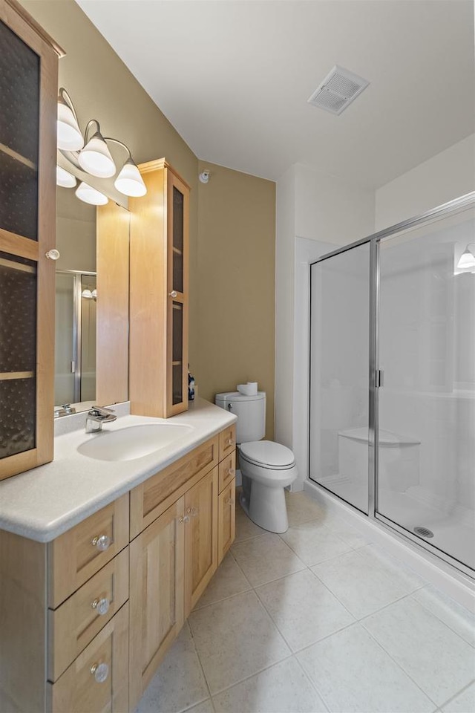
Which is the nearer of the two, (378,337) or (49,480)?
(49,480)

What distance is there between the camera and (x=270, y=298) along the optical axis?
8.98 feet

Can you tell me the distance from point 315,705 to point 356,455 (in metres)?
1.37

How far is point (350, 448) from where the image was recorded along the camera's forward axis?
88.6 inches

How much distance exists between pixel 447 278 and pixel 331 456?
4.77 ft

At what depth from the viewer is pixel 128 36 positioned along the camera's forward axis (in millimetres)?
1468

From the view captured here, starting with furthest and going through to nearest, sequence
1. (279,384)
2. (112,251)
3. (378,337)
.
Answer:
(279,384)
(378,337)
(112,251)

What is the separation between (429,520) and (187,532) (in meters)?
1.47

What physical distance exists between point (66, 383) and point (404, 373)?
1952 millimetres

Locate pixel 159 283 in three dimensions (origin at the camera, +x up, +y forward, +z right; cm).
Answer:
(38, 163, -41)

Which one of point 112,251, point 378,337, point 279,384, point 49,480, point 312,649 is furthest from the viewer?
point 279,384

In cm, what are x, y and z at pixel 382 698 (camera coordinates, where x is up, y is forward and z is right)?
(-117, 106, 50)

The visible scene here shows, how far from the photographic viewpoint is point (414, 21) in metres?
1.40

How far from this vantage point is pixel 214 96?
1825 mm

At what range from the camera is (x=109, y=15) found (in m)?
1.38

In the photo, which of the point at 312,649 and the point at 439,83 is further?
the point at 439,83

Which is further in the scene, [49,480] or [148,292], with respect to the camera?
[148,292]

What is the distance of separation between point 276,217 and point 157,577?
2674 mm

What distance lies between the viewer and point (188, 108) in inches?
75.2

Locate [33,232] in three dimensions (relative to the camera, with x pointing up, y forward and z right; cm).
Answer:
(36, 91, -60)

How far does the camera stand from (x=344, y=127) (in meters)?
2.07

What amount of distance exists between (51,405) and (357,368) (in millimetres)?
1880

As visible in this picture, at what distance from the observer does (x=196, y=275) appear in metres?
2.42
